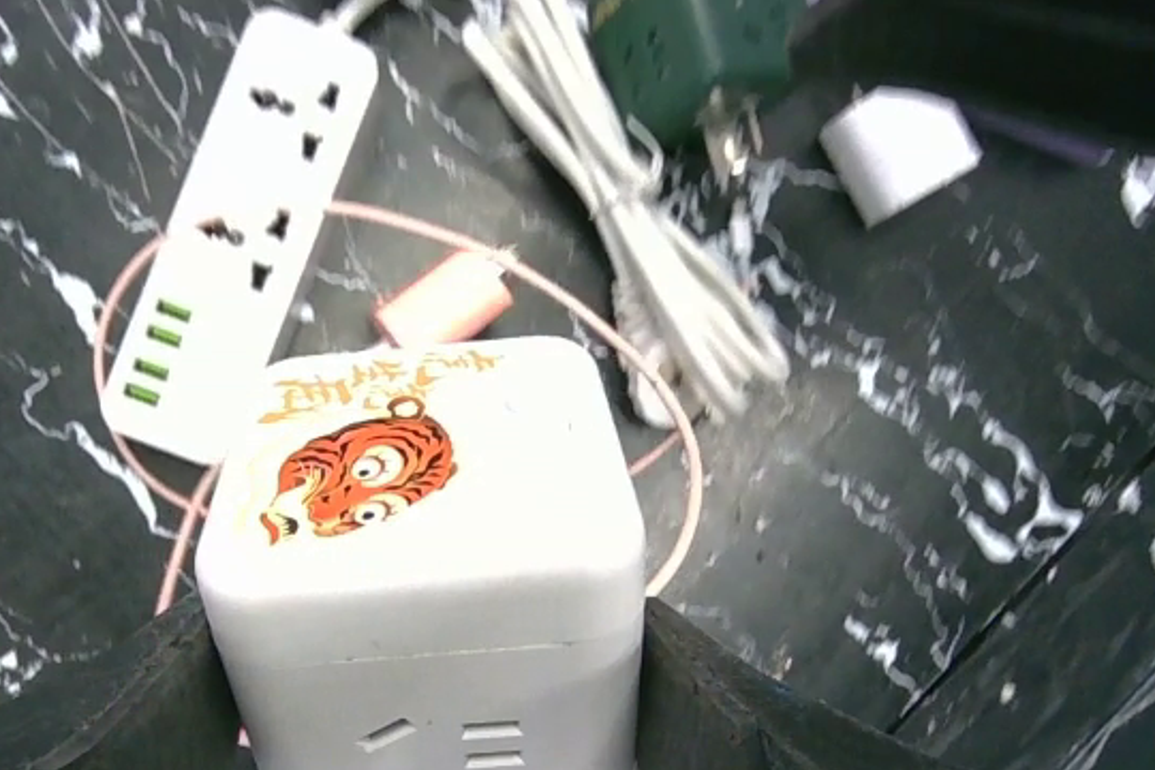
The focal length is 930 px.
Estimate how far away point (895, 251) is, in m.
0.372
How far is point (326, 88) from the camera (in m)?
0.325
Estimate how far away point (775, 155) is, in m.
0.367
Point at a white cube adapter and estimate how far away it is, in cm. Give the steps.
Pixel: (420, 550)
Opposite edges: (205, 610), (645, 573)
Span in the image = √((645 - 205)² + (610 - 573)²) = 442 px
Real span ≈ 5.2 cm
Distance from the camera = focal length · real span / span in the image = 930 · 5.2 / 442 = 10.9 cm
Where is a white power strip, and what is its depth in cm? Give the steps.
Pixel: (206, 332)
Opposite edges: (174, 209), (311, 264)
Span in the image = √((311 - 174)² + (264 - 209)²) = 148 px
Real span ≈ 5.1 cm
Distance from the camera = focal length · real span / span in the image = 930 · 5.1 / 148 = 32.0 cm
